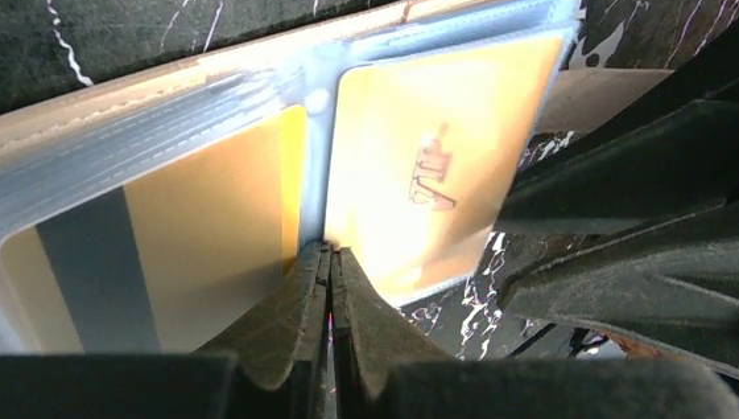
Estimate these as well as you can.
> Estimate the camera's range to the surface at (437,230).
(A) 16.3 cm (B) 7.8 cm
A
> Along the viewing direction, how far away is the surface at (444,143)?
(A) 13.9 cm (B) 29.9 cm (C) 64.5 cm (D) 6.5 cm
A
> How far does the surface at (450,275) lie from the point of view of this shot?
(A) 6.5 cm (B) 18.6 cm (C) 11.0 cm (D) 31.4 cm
B
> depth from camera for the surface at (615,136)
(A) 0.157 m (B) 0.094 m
A
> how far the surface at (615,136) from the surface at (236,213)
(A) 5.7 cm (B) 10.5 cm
B
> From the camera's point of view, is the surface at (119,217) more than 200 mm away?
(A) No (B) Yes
A
